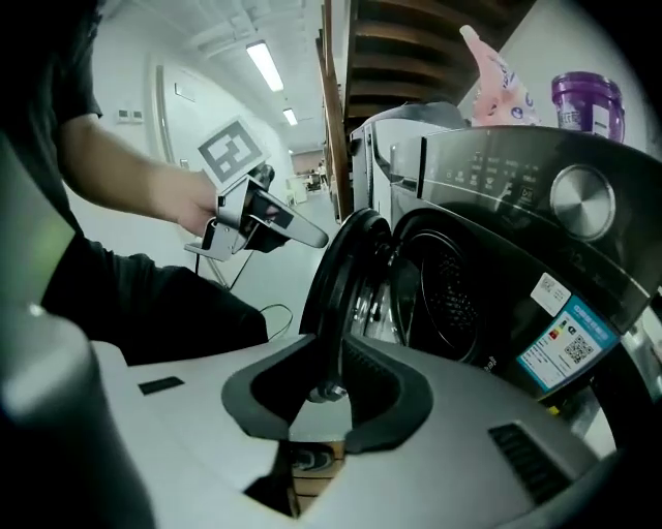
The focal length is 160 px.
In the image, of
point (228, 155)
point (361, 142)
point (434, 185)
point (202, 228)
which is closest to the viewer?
point (228, 155)

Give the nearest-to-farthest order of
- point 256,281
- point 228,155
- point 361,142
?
point 228,155, point 361,142, point 256,281

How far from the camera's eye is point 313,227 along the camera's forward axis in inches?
7.44

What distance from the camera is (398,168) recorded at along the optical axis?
1.251ft

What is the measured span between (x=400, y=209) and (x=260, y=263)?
1685mm

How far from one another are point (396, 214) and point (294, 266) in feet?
4.282

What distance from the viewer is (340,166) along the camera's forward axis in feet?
5.127

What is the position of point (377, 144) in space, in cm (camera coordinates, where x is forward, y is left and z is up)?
(67.1, -23.4, 59.2)

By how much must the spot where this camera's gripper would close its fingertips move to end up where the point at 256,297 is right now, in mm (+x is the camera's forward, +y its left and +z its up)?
(1171, 652, -271)

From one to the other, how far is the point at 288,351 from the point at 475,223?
0.898ft

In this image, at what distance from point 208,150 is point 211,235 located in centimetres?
9.5

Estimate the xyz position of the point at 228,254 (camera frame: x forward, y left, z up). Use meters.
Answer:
(0.173, 0.127, 0.007)

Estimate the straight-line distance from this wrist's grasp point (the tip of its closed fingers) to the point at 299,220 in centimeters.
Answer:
13.1

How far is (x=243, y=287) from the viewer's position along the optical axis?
139.0cm

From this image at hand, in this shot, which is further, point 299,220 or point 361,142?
point 361,142

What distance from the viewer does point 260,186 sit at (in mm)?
159

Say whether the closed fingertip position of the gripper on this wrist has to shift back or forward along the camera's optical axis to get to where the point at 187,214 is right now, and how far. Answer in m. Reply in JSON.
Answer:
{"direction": "forward", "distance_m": 0.040}

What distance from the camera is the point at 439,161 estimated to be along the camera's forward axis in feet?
0.715

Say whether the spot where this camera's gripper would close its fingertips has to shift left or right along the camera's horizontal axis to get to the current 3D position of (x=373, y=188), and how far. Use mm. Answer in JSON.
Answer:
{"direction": "right", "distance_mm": 249}

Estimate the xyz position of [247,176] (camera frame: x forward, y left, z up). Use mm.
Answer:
(136, 84, 85)

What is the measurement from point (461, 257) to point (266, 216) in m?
0.315

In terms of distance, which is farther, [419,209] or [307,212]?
[307,212]

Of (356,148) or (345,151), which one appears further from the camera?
(345,151)

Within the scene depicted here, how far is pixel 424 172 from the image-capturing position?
26.8 cm

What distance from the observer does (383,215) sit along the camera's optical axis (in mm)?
812

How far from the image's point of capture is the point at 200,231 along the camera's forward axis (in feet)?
0.526

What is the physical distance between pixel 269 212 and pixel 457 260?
0.320 meters
